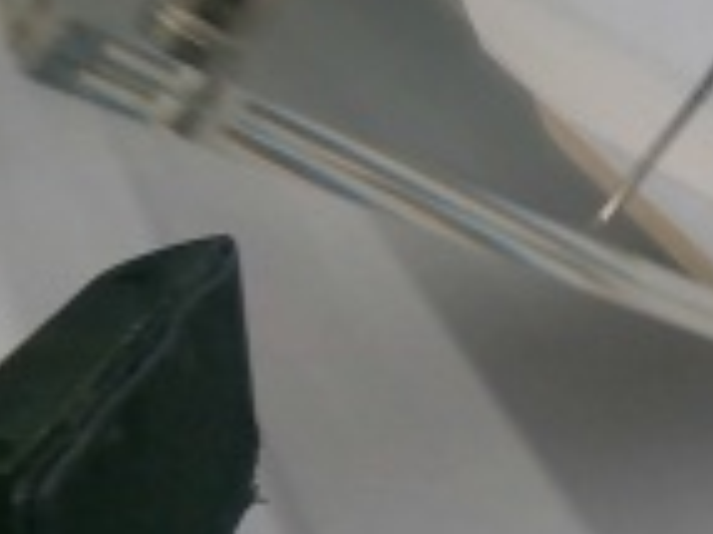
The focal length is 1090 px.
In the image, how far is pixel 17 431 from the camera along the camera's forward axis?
67 mm

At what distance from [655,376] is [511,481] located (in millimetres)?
59

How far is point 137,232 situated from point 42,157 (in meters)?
0.048

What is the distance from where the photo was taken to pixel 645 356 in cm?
30.0

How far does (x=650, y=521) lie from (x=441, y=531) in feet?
0.166

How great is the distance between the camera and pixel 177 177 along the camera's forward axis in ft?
1.156

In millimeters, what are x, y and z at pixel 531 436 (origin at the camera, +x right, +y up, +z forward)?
(45, -43, 274)

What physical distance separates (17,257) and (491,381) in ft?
0.437

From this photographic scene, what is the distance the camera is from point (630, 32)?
47.4 cm

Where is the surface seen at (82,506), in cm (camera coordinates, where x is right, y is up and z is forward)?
(-1.6, -1.4, 6.8)

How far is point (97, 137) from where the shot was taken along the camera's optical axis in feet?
1.198

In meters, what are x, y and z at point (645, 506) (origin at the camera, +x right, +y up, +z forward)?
(0.070, -0.058, 0.257)

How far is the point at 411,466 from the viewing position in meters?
0.265

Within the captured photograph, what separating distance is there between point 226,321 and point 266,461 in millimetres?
179

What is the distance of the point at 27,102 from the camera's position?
38.0 centimetres

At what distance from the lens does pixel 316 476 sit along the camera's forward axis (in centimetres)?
26.1

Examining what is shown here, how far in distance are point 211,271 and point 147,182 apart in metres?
0.266

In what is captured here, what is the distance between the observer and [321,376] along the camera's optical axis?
0.287 meters
